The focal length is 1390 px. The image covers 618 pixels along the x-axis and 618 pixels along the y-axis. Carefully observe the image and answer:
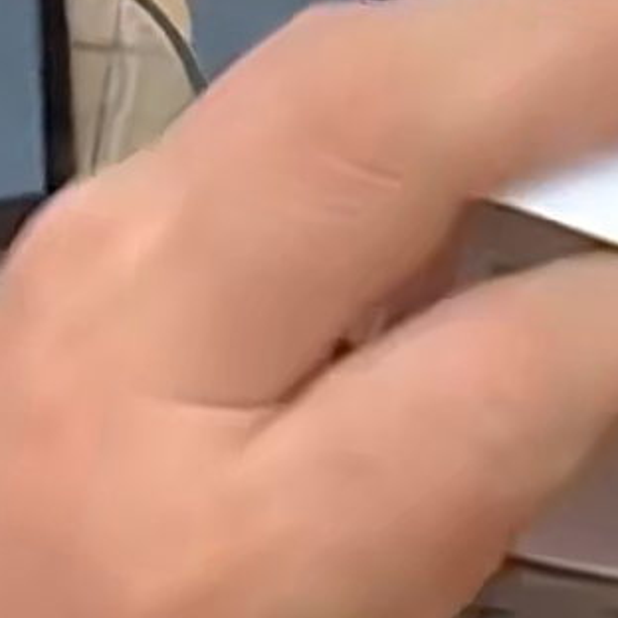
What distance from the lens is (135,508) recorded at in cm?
13.6

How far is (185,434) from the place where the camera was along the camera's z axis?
0.136 meters

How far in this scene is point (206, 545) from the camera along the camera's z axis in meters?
0.133

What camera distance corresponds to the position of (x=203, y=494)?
13.4 centimetres

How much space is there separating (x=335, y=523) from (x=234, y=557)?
0.010m

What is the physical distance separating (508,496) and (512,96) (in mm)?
37

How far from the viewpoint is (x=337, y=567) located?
0.432 ft

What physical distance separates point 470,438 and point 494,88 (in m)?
0.033

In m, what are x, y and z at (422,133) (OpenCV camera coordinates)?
(0.011, -0.016, 0.128)

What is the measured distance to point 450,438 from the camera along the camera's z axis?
129 millimetres

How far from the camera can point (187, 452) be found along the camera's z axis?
0.135 m

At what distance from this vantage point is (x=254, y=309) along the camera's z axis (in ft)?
0.439

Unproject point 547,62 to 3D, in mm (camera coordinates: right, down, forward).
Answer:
(22, -23, 129)

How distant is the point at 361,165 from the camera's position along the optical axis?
0.128m

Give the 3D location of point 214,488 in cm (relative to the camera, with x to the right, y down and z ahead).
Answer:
(-0.9, 1.7, 13.4)
